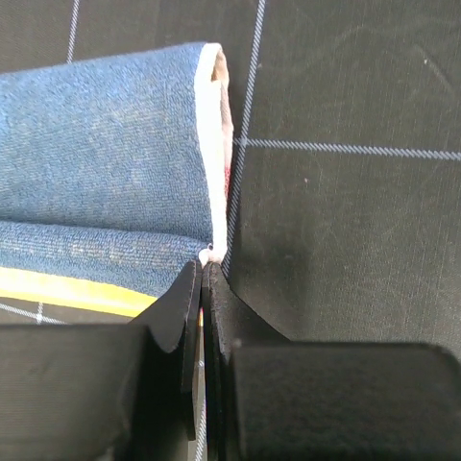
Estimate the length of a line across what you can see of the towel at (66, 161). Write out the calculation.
True size ≈ 11.9 cm
Opposite edges: (66, 64), (66, 304)
Size in pixels = 304 - 64 = 240 px
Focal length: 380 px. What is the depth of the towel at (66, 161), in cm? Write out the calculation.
Distance = focal length × true size / size in pixels = 380 × 11.9 / 240 = 18.8 cm
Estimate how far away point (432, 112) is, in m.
0.150
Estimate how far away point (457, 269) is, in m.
0.146
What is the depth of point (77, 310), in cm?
21.1
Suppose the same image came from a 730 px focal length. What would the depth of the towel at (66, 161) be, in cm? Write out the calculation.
Distance = focal length × true size / size in pixels = 730 × 11.9 / 240 = 36.2 cm
